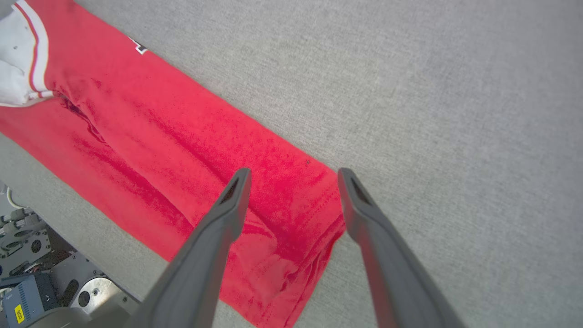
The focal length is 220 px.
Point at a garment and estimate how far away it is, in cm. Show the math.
Location: (146, 142)
Endpoints: (115, 222), (203, 87)
Size in pixels = √((203 - 115)² + (222 - 87)²) = 161 px
Actual size ≈ 13.8 cm
Distance from the camera = focal length · actual size / size in pixels = 220 · 13.8 / 161 = 18.9 cm
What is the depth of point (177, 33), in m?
0.22
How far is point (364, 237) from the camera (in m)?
0.08
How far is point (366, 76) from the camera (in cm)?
19.1
